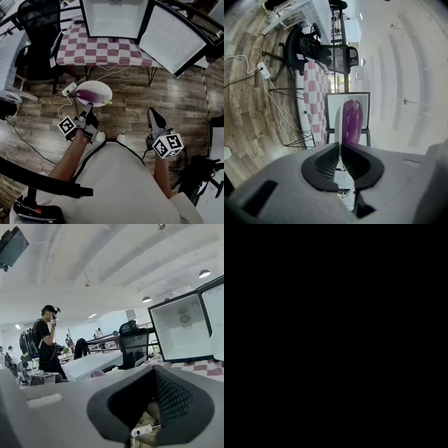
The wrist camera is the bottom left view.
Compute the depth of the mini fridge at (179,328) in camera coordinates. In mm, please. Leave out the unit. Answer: 809
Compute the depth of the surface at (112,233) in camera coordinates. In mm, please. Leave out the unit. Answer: 2254
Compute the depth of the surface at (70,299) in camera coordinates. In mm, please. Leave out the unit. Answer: 4731
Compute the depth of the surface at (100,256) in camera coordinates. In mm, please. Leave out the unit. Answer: 3217
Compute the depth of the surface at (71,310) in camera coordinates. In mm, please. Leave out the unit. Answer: 4848
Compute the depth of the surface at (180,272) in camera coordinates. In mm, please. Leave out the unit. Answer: 3786
